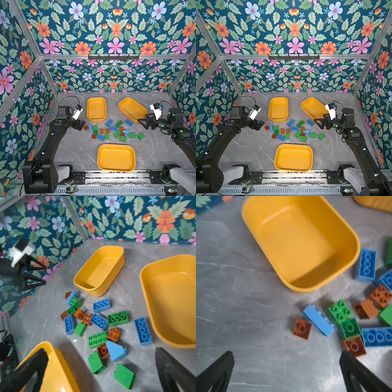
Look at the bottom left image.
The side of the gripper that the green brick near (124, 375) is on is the right.
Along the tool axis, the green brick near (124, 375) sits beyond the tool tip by 3 inches.
